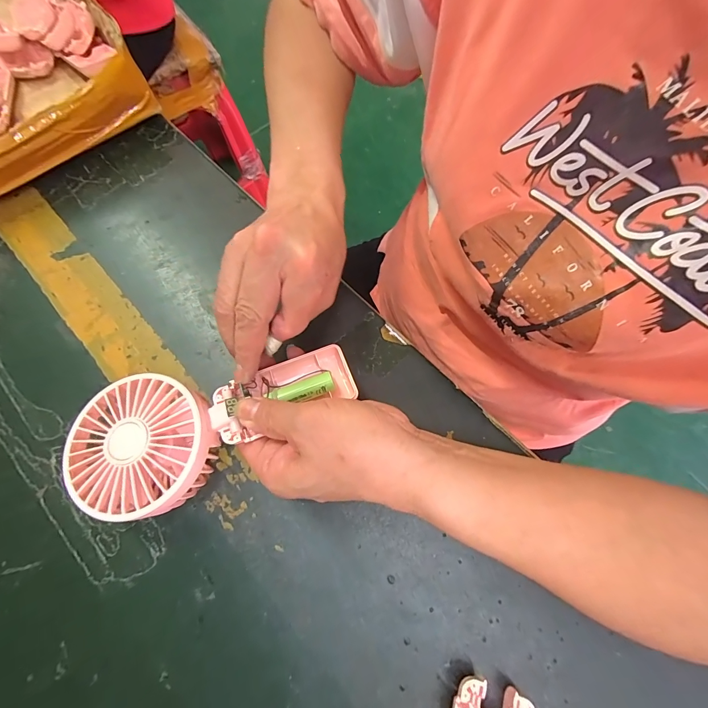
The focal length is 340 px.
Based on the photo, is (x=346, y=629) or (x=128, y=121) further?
(x=128, y=121)

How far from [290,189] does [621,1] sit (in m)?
0.192

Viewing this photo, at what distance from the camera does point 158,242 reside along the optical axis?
1.056 feet

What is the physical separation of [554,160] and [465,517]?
196 millimetres

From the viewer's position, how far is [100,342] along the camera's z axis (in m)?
0.287

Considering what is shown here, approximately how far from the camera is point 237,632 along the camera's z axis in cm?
21.5

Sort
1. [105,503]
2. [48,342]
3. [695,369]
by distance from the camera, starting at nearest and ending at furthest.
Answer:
[695,369] → [105,503] → [48,342]

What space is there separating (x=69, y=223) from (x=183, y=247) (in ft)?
0.395

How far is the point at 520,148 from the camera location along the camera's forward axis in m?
0.191

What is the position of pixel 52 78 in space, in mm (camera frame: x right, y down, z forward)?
(-352, -321, 402)

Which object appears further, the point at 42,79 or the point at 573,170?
the point at 42,79

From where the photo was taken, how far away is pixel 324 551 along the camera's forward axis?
231 mm

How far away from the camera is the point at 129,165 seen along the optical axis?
358 mm

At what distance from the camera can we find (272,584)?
0.225 m

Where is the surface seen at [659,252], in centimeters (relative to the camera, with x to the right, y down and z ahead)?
(14.8, -4.9, 16.7)

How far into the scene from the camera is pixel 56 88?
0.402 m

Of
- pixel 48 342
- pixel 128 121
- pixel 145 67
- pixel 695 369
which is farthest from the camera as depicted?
pixel 145 67

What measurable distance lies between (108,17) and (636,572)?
615 millimetres

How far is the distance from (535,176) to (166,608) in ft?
1.140

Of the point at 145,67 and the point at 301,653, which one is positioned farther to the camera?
the point at 145,67

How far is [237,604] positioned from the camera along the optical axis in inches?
8.72

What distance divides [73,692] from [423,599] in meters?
0.217

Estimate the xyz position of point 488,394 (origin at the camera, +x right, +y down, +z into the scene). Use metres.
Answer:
(0.136, 0.040, 0.347)
